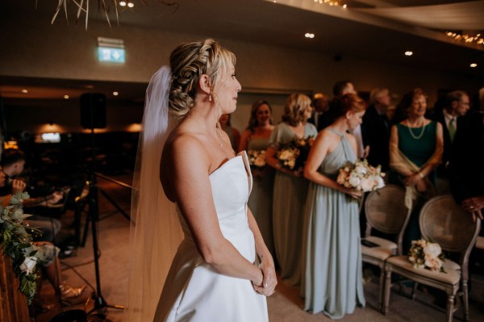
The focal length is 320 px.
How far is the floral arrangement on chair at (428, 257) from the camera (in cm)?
257.4
